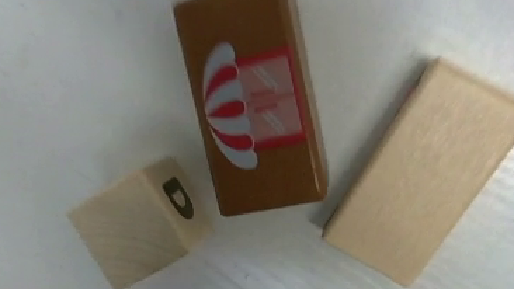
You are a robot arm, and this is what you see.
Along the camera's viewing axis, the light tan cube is 16 centimeters out.
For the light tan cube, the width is 4 centimeters.
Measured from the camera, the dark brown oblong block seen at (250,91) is 14 centimeters away.
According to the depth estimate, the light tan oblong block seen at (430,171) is 15 centimeters from the camera.
